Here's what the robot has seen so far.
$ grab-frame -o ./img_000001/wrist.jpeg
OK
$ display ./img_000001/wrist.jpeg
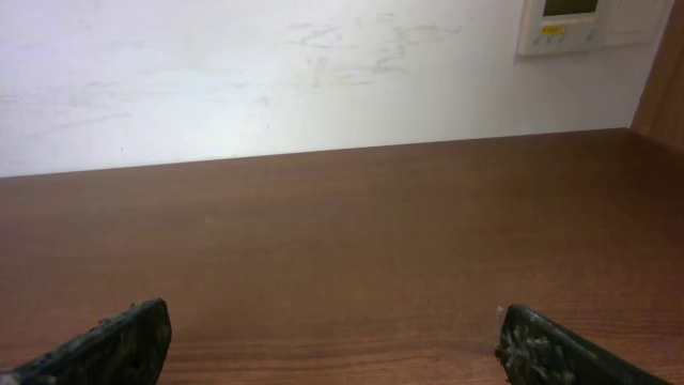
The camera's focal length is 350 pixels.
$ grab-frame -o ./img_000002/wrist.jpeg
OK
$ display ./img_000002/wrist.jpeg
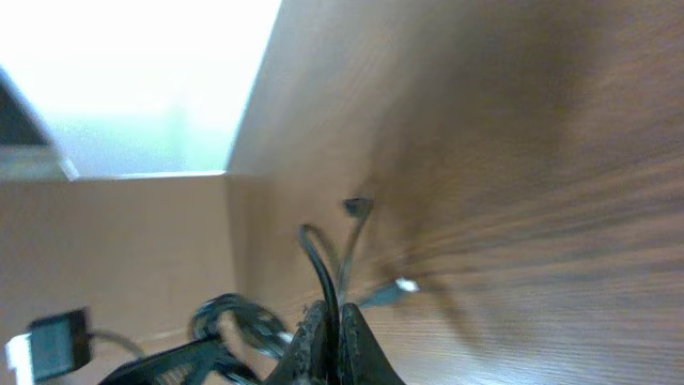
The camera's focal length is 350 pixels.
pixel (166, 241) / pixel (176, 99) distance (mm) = 401
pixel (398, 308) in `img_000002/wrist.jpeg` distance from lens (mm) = 263
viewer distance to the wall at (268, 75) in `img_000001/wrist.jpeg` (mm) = 559
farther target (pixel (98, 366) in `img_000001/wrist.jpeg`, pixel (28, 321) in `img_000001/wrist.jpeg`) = pixel (28, 321) in `img_000001/wrist.jpeg`
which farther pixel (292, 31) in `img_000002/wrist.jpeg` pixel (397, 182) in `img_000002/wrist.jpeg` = pixel (292, 31) in `img_000002/wrist.jpeg`
